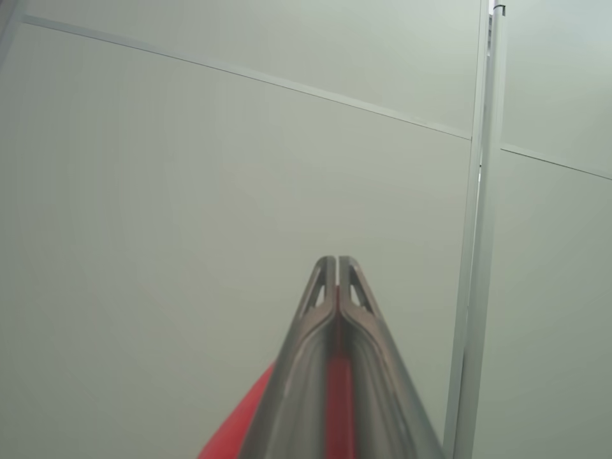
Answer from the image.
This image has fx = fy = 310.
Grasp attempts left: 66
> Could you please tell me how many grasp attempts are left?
66 grasp attempts
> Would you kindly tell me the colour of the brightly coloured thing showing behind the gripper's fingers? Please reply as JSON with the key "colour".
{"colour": "red"}
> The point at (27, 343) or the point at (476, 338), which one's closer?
point at (27, 343)
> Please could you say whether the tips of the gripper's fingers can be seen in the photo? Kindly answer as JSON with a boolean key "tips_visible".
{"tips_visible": true}
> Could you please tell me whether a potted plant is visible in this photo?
No, there is no potted plant visible in this photo.
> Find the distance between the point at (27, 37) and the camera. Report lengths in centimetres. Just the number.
60.5
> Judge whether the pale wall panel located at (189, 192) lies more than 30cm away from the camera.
Yes.
